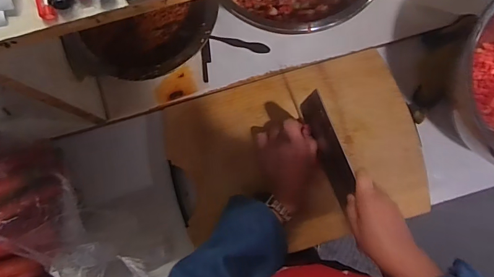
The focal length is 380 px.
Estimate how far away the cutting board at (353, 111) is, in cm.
60.2
